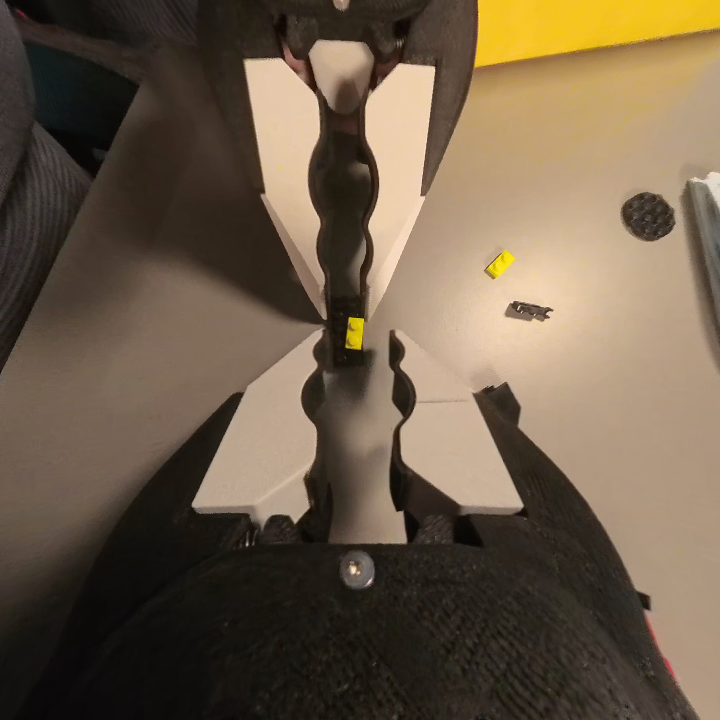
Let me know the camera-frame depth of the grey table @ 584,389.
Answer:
17.1 centimetres.
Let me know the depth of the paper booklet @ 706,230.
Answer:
19.2 centimetres.
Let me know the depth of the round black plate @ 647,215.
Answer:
19.0 centimetres.
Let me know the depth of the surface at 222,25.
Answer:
9.9 centimetres.
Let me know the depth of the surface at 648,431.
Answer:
17.0 centimetres.
